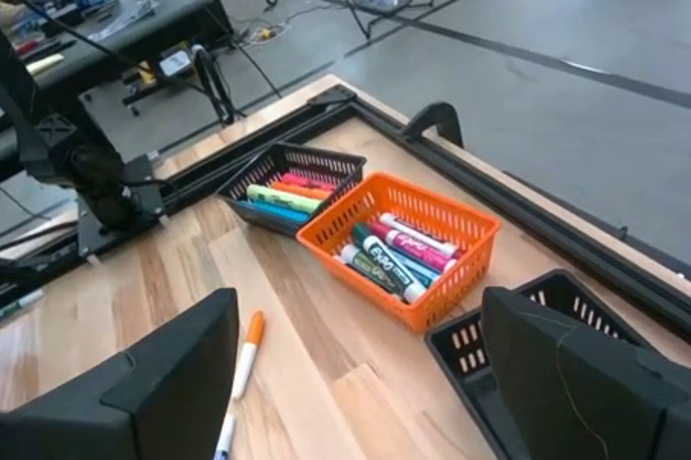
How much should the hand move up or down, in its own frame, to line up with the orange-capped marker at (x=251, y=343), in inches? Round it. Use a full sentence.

The up/down move of the end effector in its own frame that lines it up with the orange-capped marker at (x=251, y=343) is 8 in down.

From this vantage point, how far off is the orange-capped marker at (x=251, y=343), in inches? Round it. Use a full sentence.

The estimated depth of the orange-capped marker at (x=251, y=343) from the camera is 18 in.

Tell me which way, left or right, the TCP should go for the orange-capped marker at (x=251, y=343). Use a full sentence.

To line up with the orange-capped marker at (x=251, y=343), the gripper must shift left.

